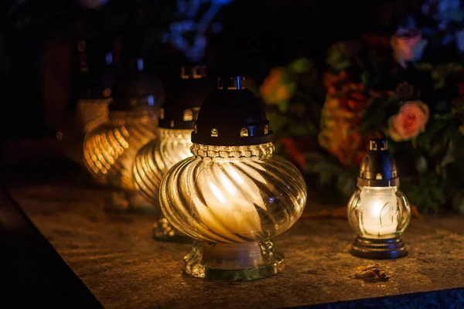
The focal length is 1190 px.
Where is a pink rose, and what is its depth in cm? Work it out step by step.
Pixel: (408, 121)
Endpoints: (391, 137), (426, 105)
Size in the image = √((426 - 391)² + (137 - 105)²) = 47 px
Physical size ≈ 6.7 cm
Distance = focal length × physical size / size in the image = 1190 × 6.7 / 47 = 169.6 cm
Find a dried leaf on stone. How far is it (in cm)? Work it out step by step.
Pixel: (371, 273)
Endpoints: (356, 273), (389, 276)
Size in the image = √((389 - 356)² + (276 - 273)²) = 33 px
Physical size ≈ 4.0 cm
Distance = focal length × physical size / size in the image = 1190 × 4.0 / 33 = 144.2 cm
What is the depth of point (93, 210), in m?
1.832
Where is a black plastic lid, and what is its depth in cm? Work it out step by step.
Pixel: (231, 117)
Endpoints: (198, 118), (265, 116)
Size in the image = √((265 - 198)² + (118 - 116)²) = 67 px
Physical size ≈ 7.7 cm
Distance = focal length × physical size / size in the image = 1190 × 7.7 / 67 = 136.8 cm
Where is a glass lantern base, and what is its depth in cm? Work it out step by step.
Pixel: (233, 261)
Endpoints: (184, 261), (283, 260)
Size in the image = √((283 - 184)² + (261 - 260)²) = 99 px
Physical size ≈ 11.8 cm
Distance = focal length × physical size / size in the image = 1190 × 11.8 / 99 = 141.8 cm
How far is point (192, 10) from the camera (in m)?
2.196
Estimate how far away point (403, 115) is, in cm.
167.3
